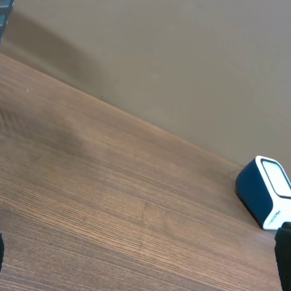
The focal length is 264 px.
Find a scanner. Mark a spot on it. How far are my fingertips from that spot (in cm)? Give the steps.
Where the fingertips would meet: pixel (136, 238), depth ≈ 9.5 cm
Scanner: pixel (268, 192), depth ≈ 46.7 cm
Ahead = object depth − fingertip depth = 46.7 − 9.5 = 37.2 cm
Right of the fingertips ≈ 23.2 cm
Down from the fingertips ≈ 5.0 cm
Total distance = √(ahead² + right² + down²) = √(37.2² + 23.2² + 5.0²) = 44.1 cm
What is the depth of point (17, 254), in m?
0.243
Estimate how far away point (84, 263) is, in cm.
26.6
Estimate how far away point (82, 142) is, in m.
0.435
